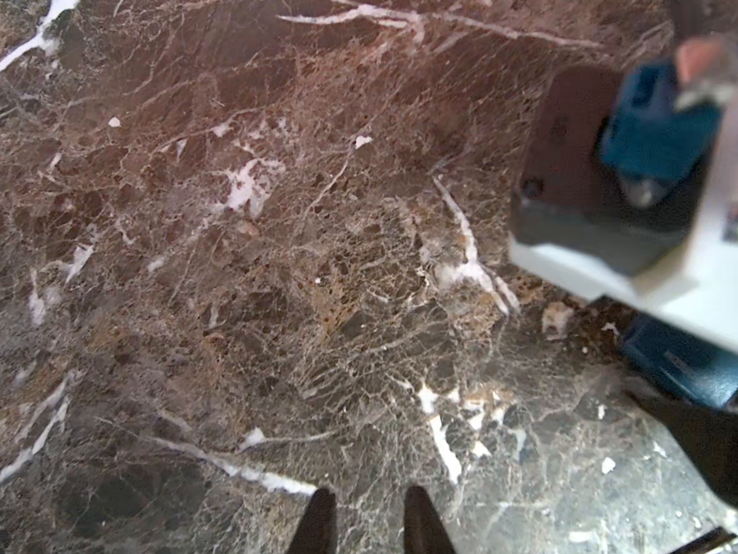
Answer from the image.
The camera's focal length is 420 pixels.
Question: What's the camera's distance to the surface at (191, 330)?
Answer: About 204 mm.

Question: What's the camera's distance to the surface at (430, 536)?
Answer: About 77 mm.

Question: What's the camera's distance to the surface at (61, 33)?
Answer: About 242 mm.

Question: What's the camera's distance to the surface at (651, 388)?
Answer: About 183 mm.

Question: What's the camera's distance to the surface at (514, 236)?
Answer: About 100 mm.

